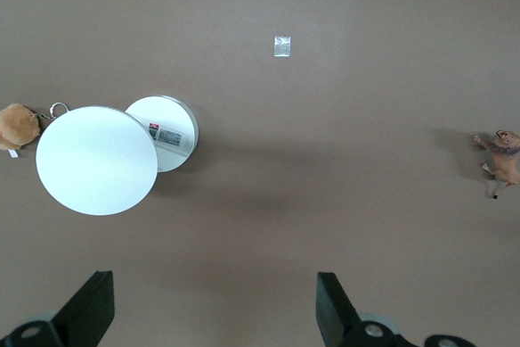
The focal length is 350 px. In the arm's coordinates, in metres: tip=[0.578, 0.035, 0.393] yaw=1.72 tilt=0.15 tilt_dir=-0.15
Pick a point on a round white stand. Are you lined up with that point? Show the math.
Round white stand: pixel (97, 159)
Where the gripper would land: (242, 131)
Gap right in the image ≈ -0.140 m
Gap up in the image ≈ 0.012 m, ignoring height (the point only appears below the landing spot because of the viewpoint)
Image right, in the arm's axes = (cos(yaw), sin(yaw)) = (cos(1.72), sin(1.72)) = (-0.149, 0.989)
Image up, in the arm's axes = (-sin(yaw), cos(yaw)) = (-0.989, -0.149)
Move = gap right × image right + gap up × image up = -0.140 × (-0.149, 0.989) + 0.012 × (-0.989, -0.149) = (0.009, -0.140) m
Goal = tip + move = (0.578, 0.035) + (0.009, -0.140) = (0.587, -0.105) m
Distance to move = √(0.009² + (-0.140)²) = 0.140 m
Lined up (within 0.02 m)? 0.140 ≥ 0.02, so no
